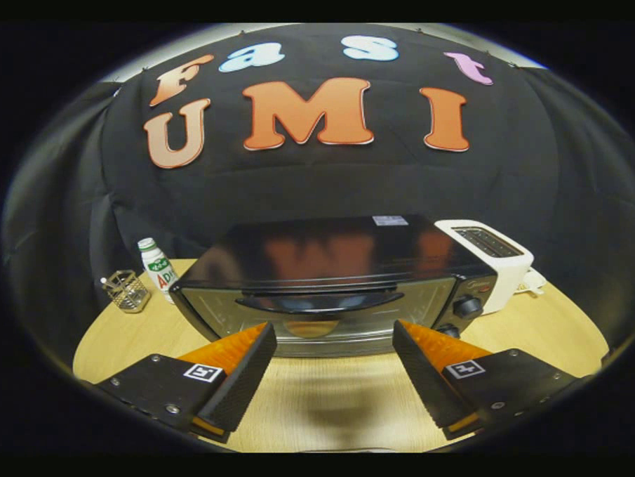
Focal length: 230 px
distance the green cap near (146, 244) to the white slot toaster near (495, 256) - 64.7 centimetres
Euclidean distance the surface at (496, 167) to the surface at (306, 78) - 72.0 centimetres
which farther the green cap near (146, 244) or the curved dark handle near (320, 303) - the green cap
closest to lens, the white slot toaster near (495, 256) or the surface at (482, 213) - the white slot toaster near (495, 256)
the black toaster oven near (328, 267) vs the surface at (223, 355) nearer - the surface at (223, 355)
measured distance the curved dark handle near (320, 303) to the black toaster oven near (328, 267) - 5.0 centimetres
